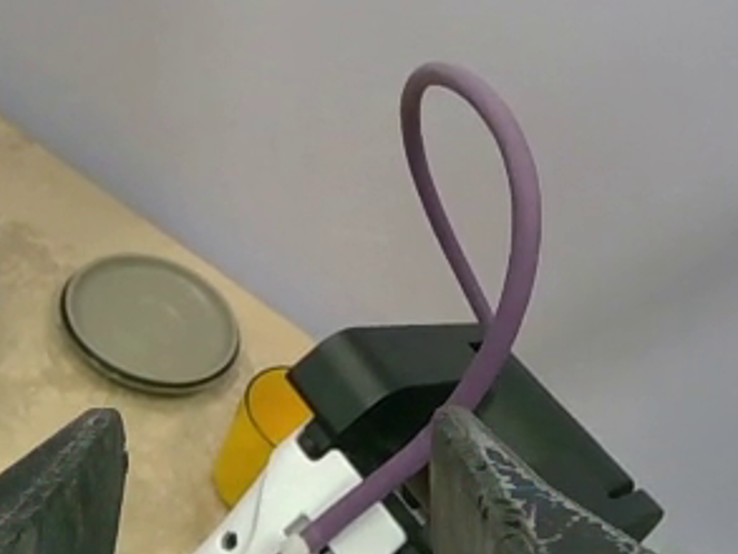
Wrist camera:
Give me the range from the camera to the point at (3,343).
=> 737 mm
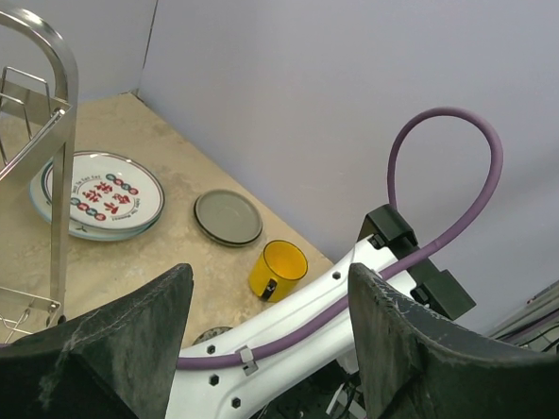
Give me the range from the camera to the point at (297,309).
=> 238 mm
